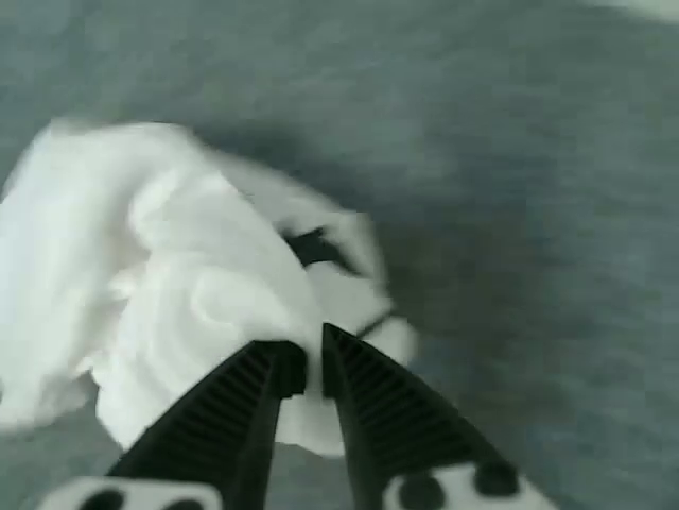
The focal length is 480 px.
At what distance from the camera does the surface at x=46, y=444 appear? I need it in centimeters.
I'd say 21.8cm.
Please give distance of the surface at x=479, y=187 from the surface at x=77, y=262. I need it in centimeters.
roughly 18.4cm
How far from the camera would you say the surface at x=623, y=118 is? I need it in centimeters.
25.4cm.
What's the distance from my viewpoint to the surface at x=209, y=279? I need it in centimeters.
Roughly 13.3cm from the viewpoint.
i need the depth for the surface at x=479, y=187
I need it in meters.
Estimated at 0.244m.
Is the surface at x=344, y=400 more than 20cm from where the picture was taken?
no
